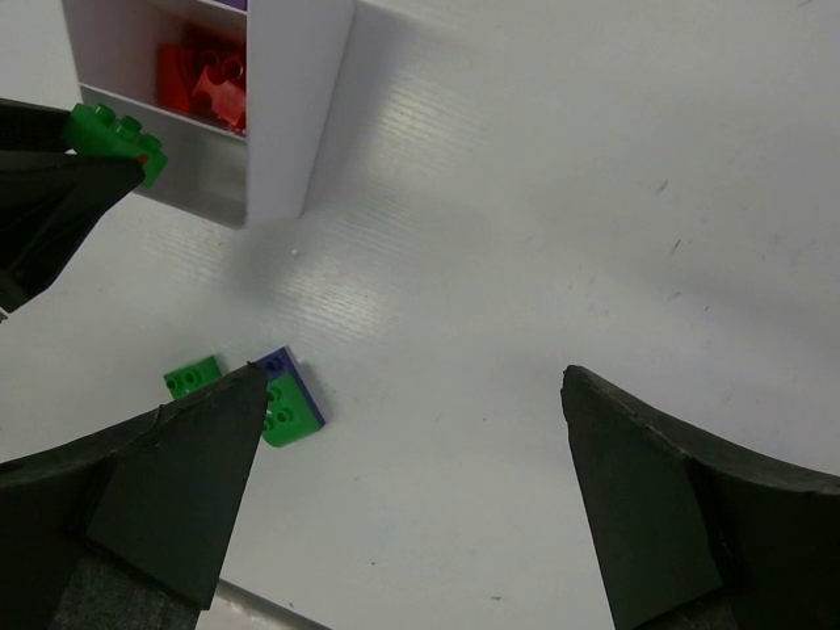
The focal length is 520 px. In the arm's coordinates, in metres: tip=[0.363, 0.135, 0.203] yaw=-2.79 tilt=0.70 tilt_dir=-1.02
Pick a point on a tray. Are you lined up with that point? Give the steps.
Tray: at (295, 118)
Spot straight below the gripper: (474, 285)
Gap right in the image ≈ -0.093 m
Gap up in the image ≈ 0.097 m
Image right, in the arm's axes = (cos(yaw), sin(yaw)) = (cos(-2.79), sin(-2.79)) = (-0.939, -0.344)
Image up, in the arm's axes = (-sin(yaw), cos(yaw)) = (0.344, -0.939)
Move = gap right * image right + gap up * image up = -0.093 * (-0.939, -0.344) + 0.097 * (0.344, -0.939) = (0.121, -0.059) m
New position = tip + move = (0.363, 0.135) + (0.121, -0.059) = (0.484, 0.076) m
Distance to move = sqrt(0.121^2 + (-0.059)^2) = 0.135 m
Lined up (within 0.02 m)? 0.135 >= 0.02, so no
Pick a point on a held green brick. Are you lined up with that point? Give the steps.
Held green brick: at (116, 138)
Spot straight below the gripper: (474, 285)
Gap right in the image ≈ -0.159 m
Gap up in the image ≈ 0.082 m
Image right, in the arm's axes = (cos(yaw), sin(yaw)) = (cos(-2.79), sin(-2.79)) = (-0.939, -0.344)
Image up, in the arm's axes = (-sin(yaw), cos(yaw)) = (0.344, -0.939)
Move = gap right * image right + gap up * image up = -0.159 * (-0.939, -0.344) + 0.082 * (0.344, -0.939) = (0.178, -0.022) m
New position = tip + move = (0.363, 0.135) + (0.178, -0.022) = (0.541, 0.113) m
Distance to move = sqrt(0.178^2 + (-0.022)^2) = 0.179 m
Lined up (within 0.02 m)? 0.179 >= 0.02, so no
